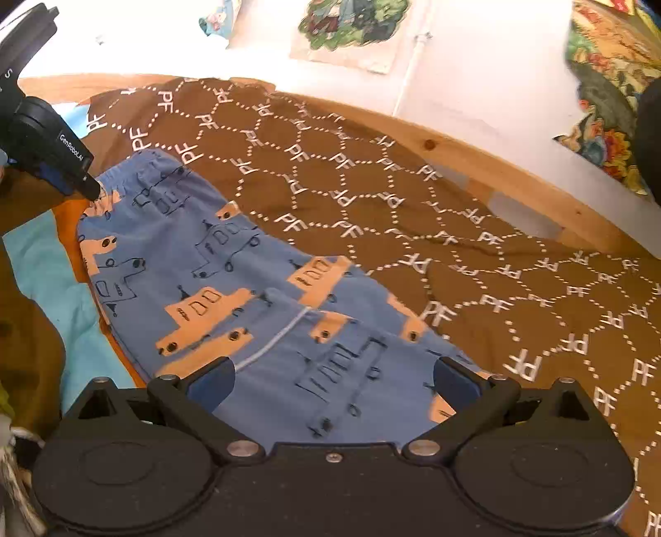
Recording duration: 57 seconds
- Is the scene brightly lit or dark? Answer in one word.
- Bright
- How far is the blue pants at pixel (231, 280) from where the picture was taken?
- 10.6in.
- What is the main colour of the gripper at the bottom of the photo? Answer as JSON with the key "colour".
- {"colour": "black"}
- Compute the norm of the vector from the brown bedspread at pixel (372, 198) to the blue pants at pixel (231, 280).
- 9.6in.
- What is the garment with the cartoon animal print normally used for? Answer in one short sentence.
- It is worn to cover the lower body and legs.
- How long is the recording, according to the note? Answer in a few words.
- 57 seconds
